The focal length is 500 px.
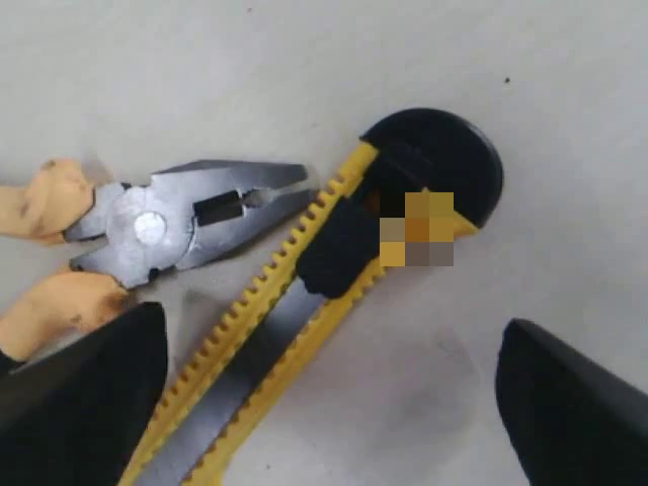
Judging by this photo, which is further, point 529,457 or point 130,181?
point 130,181

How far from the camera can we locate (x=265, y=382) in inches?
4.79

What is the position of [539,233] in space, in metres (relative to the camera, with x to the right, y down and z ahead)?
(0.055, 0.003, 0.129)

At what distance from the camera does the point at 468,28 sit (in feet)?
0.435

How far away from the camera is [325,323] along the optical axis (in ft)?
0.401

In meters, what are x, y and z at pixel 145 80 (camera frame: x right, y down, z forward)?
(-0.049, -0.039, 0.138)

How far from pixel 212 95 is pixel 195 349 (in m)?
0.068

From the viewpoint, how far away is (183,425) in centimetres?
12.3

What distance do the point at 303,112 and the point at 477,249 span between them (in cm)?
5.8

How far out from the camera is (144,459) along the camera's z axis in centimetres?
12.3

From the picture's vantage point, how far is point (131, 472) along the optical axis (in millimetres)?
123

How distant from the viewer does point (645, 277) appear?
0.416 feet

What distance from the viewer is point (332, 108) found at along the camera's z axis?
0.134 m

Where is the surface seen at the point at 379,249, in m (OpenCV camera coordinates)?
(0.013, 0.006, 0.117)

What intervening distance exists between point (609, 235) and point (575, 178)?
0.054ft

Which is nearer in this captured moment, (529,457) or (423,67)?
(529,457)

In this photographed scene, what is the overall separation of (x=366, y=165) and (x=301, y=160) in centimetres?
2.1

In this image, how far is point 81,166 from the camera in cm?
13.8

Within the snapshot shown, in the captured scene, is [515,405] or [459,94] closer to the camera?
[515,405]

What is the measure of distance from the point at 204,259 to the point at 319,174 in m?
0.037

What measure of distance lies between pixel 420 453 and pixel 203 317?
2.60 inches
